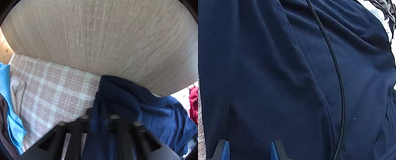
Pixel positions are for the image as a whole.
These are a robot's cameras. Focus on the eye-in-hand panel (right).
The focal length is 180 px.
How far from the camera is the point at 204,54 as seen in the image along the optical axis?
0.137 metres

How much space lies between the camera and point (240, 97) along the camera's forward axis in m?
0.135

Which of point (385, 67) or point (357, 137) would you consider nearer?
point (357, 137)

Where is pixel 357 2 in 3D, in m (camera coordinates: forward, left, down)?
(0.418, -0.168, -0.201)

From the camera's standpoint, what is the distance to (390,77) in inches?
12.93

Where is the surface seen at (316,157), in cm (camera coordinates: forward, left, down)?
(15.1, -2.0, 6.9)

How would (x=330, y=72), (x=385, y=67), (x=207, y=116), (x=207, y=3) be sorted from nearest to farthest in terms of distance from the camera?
(x=207, y=116)
(x=207, y=3)
(x=330, y=72)
(x=385, y=67)

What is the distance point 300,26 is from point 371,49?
17.5 centimetres

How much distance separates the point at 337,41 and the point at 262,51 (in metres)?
0.158

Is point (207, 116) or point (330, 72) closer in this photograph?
point (207, 116)

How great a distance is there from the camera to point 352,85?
0.808 feet

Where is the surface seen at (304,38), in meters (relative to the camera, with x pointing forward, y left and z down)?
(0.237, -0.012, -0.056)

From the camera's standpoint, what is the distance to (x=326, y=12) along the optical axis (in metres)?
0.326

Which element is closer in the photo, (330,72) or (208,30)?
(208,30)

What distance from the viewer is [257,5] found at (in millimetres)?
202

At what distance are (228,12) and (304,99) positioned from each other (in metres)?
0.120

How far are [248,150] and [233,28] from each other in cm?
11.8

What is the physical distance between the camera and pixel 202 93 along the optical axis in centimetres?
12.1

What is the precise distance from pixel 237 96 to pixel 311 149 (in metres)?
0.080

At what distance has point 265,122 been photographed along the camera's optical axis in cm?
13.8

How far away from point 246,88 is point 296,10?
0.562 feet

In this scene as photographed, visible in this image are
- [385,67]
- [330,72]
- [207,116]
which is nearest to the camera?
[207,116]

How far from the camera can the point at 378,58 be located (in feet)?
1.113
